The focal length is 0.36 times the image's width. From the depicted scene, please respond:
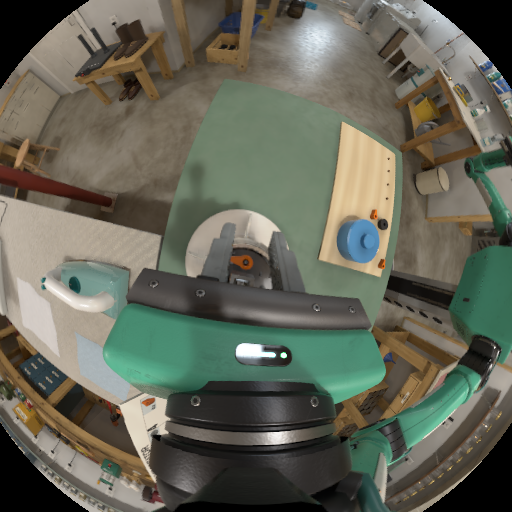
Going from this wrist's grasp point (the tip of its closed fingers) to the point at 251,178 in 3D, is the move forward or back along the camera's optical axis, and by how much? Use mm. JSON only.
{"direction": "forward", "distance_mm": 206}

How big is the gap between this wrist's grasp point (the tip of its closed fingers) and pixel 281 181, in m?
0.265

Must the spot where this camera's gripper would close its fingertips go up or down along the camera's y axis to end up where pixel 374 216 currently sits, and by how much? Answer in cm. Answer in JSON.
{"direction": "up", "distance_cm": 8.1}

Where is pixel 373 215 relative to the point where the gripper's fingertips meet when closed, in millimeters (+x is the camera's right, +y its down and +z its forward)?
(295, -83, 222)

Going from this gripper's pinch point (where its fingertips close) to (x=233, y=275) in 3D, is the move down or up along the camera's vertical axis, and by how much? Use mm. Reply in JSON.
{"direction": "down", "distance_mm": 37}

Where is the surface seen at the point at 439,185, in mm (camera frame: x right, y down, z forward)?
(1791, -688, 1055)

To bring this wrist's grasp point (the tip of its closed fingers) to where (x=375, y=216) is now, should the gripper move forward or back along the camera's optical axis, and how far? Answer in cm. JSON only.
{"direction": "forward", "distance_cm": 22.6}

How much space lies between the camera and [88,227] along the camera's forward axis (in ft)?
1.085

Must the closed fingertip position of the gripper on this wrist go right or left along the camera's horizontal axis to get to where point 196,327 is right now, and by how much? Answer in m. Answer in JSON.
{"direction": "left", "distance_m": 0.017}

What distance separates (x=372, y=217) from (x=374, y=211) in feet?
0.055

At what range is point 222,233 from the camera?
13.8 centimetres

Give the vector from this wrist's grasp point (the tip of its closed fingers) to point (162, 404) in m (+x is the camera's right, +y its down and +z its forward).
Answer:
(-0.135, 0.236, 0.020)

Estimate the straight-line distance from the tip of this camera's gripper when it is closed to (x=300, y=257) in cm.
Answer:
25.5

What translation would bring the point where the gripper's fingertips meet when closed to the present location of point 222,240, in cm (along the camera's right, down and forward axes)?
(-2.1, 0.6, -3.6)

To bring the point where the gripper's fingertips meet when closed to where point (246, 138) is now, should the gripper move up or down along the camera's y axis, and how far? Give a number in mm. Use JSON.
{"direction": "up", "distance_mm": 249}

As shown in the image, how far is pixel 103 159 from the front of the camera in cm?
102.3

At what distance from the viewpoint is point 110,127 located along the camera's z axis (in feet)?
3.249

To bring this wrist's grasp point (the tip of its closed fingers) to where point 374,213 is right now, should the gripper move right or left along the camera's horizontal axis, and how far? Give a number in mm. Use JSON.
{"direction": "right", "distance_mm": 299}
